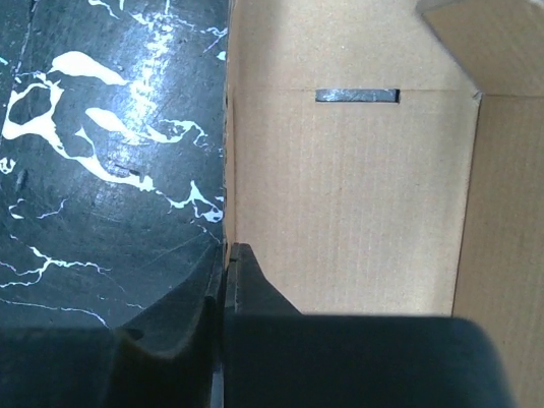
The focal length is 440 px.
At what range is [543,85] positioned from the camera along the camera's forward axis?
126 mm

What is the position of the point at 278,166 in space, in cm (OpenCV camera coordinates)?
(0.2, -1.3, 15.8)

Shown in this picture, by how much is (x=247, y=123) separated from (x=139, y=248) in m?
0.065

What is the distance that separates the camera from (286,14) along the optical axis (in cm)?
14.7

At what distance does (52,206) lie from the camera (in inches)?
6.48

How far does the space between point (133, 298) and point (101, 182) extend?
49 millimetres

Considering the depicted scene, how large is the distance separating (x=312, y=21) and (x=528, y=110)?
7.3cm

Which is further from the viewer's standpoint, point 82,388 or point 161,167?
point 161,167

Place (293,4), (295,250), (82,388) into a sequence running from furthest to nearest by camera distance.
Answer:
(295,250) → (293,4) → (82,388)

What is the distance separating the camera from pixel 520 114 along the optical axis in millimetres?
139

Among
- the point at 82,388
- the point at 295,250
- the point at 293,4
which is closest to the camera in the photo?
the point at 82,388

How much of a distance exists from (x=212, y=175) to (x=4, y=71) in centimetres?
8.7

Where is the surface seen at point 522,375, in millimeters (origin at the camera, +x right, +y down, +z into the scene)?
(79, 54, 142)

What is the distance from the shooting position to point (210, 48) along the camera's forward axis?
0.500ft

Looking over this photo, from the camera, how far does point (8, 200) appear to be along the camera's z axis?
163 millimetres

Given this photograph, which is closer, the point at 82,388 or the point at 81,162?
the point at 82,388

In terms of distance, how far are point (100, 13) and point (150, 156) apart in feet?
0.169

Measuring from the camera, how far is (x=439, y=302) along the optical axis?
17.5 centimetres

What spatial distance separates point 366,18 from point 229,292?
10.4 cm

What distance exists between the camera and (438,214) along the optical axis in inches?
6.49

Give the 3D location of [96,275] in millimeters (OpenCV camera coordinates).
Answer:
(-70, 28, 172)

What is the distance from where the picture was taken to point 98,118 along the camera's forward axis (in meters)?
0.157
